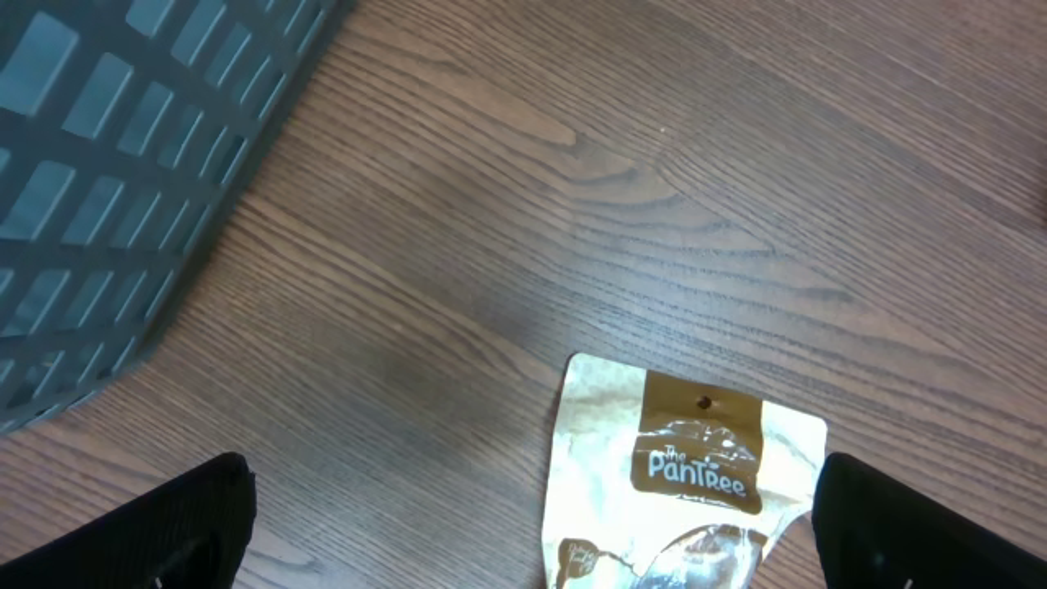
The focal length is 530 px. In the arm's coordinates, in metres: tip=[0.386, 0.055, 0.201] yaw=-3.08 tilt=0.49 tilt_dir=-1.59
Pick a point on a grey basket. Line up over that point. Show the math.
Grey basket: pixel (151, 84)
Spot straight below the gripper: (506, 366)
Error right in the image ≈ -0.120 m
Error up in the image ≈ 0.105 m
Image right, in the arm's axes = (cos(yaw), sin(yaw)) = (cos(-3.08), sin(-3.08)) = (-0.998, -0.062)
Image up, in the arm's axes = (-sin(yaw), cos(yaw)) = (0.062, -0.998)
Move = error right · image right + error up · image up = -0.120 · (-0.998, -0.062) + 0.105 · (0.062, -0.998) = (0.126, -0.097) m
Target = tip + move = (0.386, 0.055) + (0.126, -0.097) = (0.512, -0.042) m
Distance to move = √(0.126² + (-0.097)²) = 0.159 m
Already lined up (within 0.02 m)? 0.159 ≥ 0.02, so no
